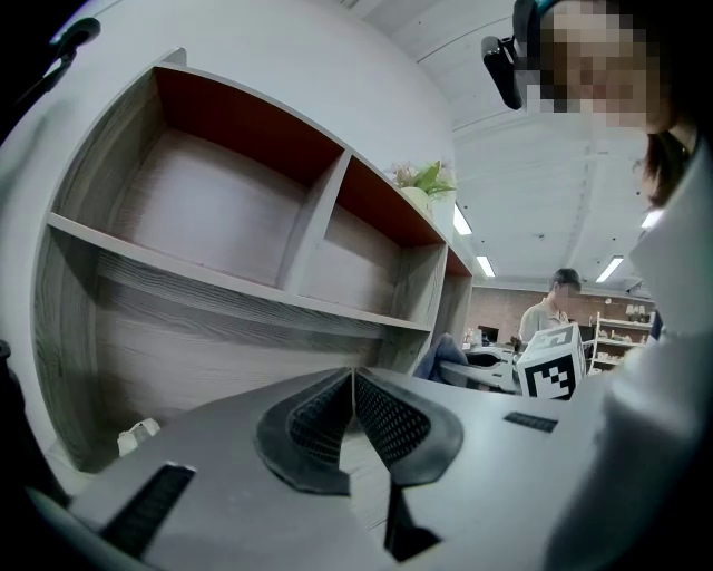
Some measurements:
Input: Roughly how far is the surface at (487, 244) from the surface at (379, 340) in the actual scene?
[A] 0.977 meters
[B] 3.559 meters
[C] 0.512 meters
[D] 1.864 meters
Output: [B] 3.559 meters
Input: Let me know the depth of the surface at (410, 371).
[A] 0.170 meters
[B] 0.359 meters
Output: [B] 0.359 meters
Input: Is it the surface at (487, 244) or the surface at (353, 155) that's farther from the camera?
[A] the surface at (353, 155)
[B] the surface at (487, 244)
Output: [B] the surface at (487, 244)
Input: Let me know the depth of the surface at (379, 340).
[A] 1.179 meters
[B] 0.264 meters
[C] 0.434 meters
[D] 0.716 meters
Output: [C] 0.434 meters
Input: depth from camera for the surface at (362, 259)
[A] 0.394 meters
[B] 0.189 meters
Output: [A] 0.394 meters
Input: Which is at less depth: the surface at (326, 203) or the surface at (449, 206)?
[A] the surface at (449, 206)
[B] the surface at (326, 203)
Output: [B] the surface at (326, 203)
